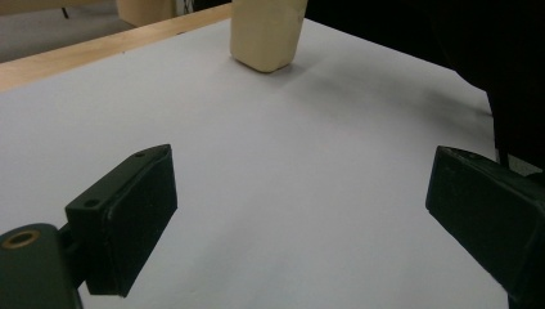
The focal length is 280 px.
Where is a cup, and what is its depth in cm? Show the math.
Position in the image: (266, 34)
Edges: (230, 36), (298, 36)
Size in the image = 298 - 230 = 68 px
Real size: about 9.8 cm
Distance from the camera = focal length * real size / size in the image = 280 * 9.8 / 68 = 40.4 cm
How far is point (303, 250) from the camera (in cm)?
21.9
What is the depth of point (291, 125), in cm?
33.3
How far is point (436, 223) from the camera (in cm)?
26.0
